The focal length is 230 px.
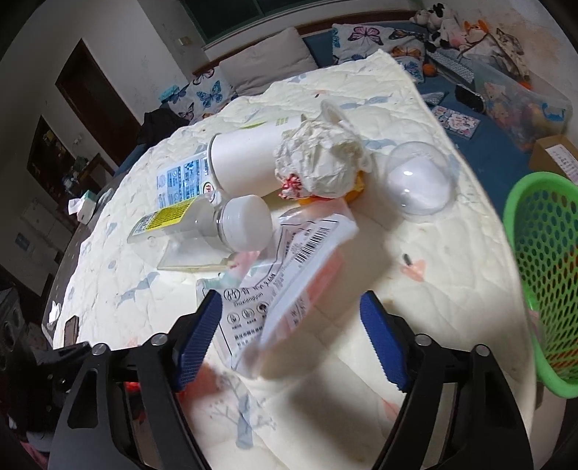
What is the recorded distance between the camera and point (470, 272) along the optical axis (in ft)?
0.377

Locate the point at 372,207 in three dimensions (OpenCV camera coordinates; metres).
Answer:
(0.068, -0.022, 0.176)

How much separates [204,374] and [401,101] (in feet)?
1.266

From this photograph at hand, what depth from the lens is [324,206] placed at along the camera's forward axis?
5.70 inches

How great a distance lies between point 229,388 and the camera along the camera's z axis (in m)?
0.131

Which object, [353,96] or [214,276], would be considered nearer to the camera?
[214,276]

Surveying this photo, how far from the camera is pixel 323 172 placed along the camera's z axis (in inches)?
4.40

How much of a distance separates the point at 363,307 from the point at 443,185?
5.05 inches

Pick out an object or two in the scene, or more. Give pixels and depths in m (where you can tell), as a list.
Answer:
- flat printed plastic wrapper (285, 291): 0.113 m
- green perforated basket (547, 277)

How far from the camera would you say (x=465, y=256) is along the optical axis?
12.2 cm

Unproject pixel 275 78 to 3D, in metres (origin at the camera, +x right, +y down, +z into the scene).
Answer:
(-0.089, -0.997, 1.201)

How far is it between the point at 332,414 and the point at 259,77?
1607mm

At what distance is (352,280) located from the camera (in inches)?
5.87

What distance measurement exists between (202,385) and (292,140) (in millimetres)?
184

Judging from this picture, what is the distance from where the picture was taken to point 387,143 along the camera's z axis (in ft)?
0.703

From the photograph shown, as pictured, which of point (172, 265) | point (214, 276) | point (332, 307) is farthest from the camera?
point (172, 265)

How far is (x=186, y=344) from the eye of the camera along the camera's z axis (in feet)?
0.236
